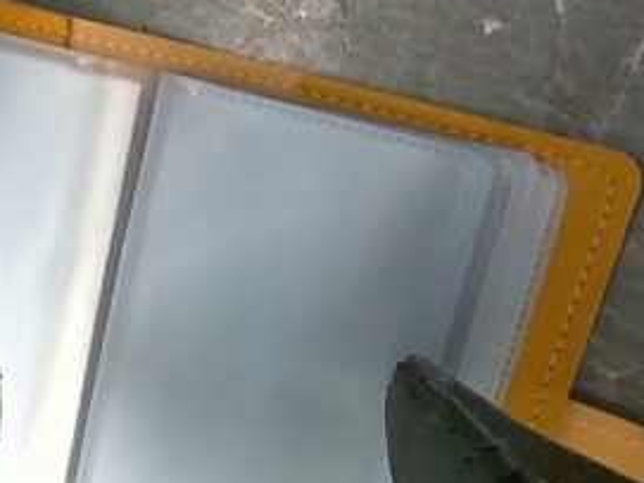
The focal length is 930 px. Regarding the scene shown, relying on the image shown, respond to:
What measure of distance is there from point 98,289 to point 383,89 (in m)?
0.06

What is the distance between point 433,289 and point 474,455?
5.2cm

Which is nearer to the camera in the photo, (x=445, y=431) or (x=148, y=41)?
(x=445, y=431)

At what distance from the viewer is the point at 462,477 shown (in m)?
0.11

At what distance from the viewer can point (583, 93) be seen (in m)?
0.16

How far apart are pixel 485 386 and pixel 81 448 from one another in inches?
3.04

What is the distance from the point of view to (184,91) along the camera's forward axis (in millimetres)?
161

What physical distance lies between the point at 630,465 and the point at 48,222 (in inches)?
4.41

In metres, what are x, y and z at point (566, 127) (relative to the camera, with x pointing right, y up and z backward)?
(0.040, 0.019, -0.160)

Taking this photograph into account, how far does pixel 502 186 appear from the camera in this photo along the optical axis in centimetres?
15.4

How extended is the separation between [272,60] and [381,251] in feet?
0.13

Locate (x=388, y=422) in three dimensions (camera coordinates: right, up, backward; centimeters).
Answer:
(1.1, -3.0, -15.6)

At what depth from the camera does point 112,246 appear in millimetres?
171

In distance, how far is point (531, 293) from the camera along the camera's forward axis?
6.28 inches

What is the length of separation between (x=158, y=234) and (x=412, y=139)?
4.7 centimetres

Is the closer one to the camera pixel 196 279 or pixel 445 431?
pixel 445 431

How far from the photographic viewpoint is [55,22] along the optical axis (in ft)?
0.56

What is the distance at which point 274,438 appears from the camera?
166 mm

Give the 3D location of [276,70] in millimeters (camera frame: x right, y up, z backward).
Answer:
(-8, 30, -168)

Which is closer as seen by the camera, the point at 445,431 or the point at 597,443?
the point at 445,431

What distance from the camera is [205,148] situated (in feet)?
0.53
